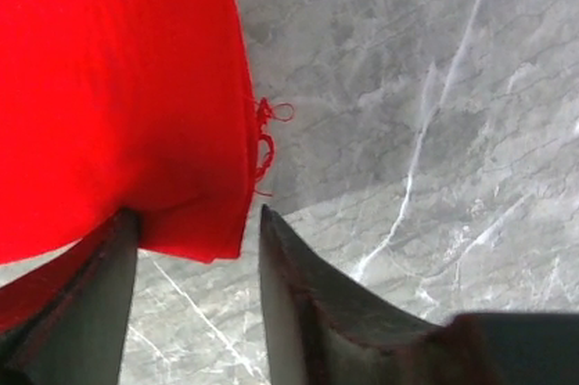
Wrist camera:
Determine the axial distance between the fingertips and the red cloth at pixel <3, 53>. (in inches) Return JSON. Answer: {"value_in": 0.4}
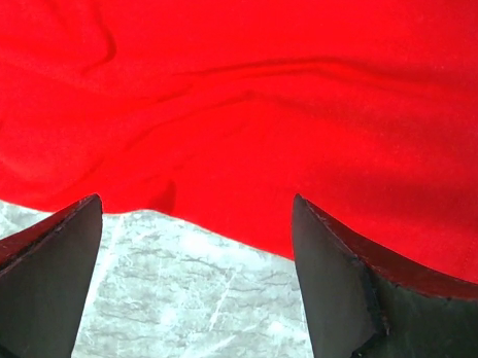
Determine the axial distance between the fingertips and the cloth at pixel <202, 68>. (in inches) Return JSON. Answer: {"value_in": 3.4}
